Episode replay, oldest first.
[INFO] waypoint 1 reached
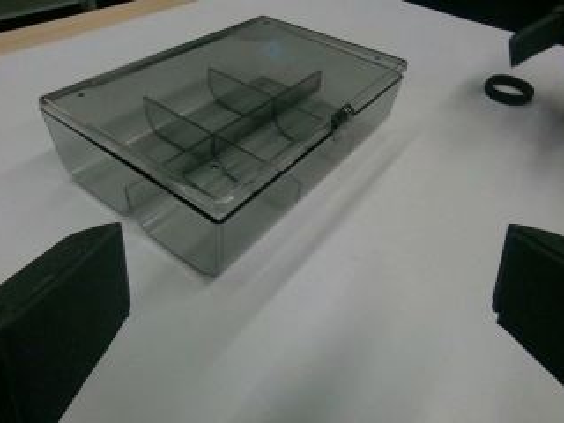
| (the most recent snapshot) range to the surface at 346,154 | 25.6 cm |
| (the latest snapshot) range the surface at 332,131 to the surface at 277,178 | 4.7 cm |
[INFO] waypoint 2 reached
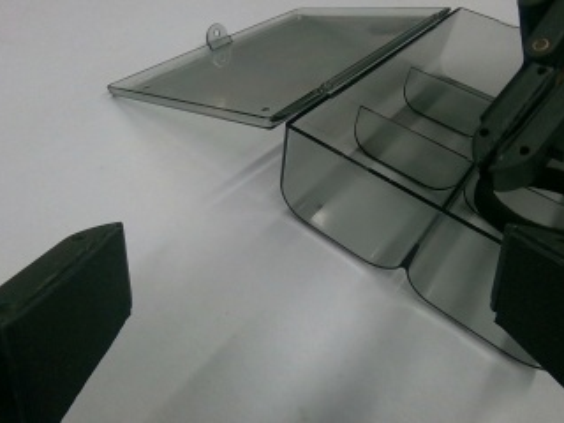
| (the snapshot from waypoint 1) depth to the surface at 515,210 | 24.4 cm |
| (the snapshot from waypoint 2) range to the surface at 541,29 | 14.1 cm |
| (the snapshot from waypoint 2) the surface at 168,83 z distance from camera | 23.2 cm |
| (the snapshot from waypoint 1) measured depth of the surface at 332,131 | 20.5 cm |
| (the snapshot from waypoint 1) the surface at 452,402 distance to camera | 15.6 cm |
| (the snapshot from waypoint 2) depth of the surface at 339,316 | 14.5 cm |
